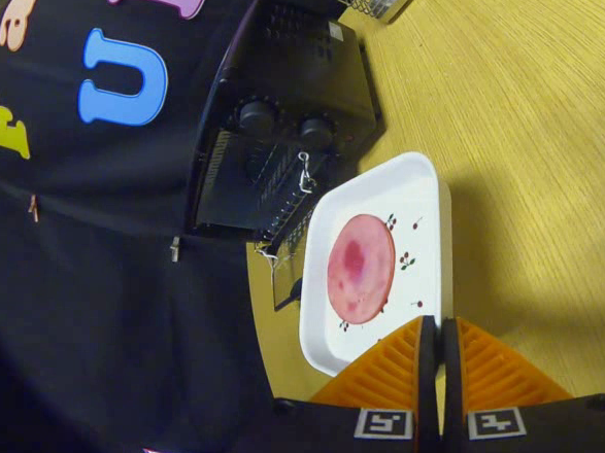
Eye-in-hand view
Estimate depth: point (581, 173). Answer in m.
Around 0.157 m.
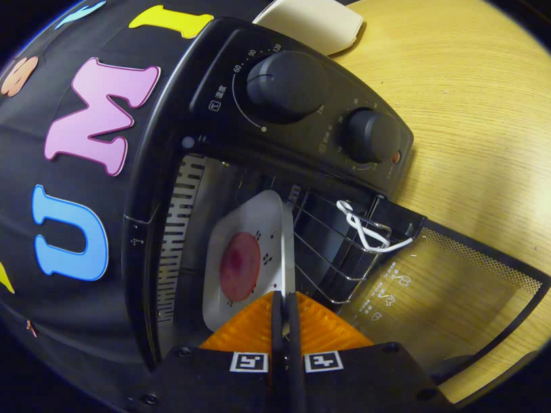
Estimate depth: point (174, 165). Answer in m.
Around 0.090 m.
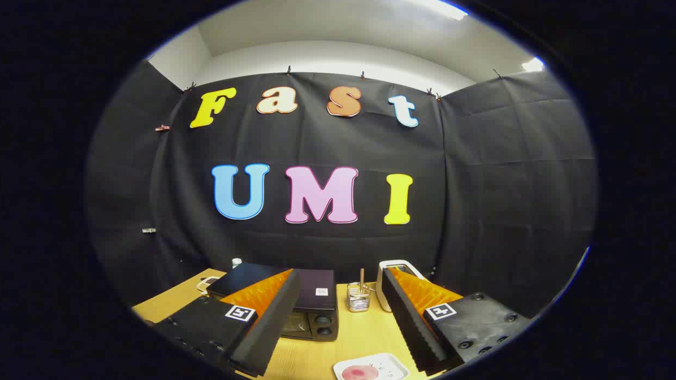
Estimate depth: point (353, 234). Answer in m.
Around 0.887 m.
